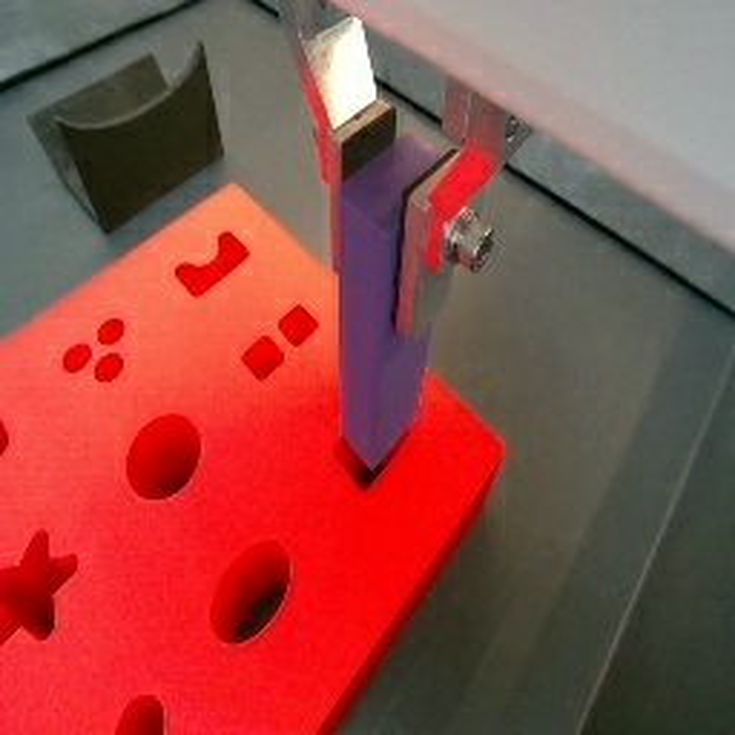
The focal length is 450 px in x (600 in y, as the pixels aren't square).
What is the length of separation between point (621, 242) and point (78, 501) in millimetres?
401

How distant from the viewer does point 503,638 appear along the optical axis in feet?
0.75

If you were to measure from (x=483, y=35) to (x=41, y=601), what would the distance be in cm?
24.7

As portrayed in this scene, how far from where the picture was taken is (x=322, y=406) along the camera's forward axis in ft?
0.76

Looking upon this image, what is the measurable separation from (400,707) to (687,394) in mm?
243

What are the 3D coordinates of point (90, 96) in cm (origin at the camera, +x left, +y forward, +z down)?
(24.1, 39.9, -18.5)

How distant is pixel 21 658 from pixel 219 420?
0.10m

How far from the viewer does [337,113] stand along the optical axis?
123mm

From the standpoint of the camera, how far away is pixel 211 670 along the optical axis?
0.18 m

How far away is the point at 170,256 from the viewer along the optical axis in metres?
0.28

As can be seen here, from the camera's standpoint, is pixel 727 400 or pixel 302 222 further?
pixel 302 222

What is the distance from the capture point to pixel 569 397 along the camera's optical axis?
296 mm

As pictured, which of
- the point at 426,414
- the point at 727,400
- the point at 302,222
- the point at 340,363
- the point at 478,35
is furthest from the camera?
the point at 302,222

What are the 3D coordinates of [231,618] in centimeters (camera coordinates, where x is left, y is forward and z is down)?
(5.9, 20.8, 8.7)

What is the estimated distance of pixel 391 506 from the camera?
20.8cm

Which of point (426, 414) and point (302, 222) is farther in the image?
point (302, 222)

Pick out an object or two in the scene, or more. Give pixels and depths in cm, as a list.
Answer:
- red block (173, 503): 20.7 cm
- bar (383, 302): 13.5 cm

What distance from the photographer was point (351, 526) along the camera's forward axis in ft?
0.67
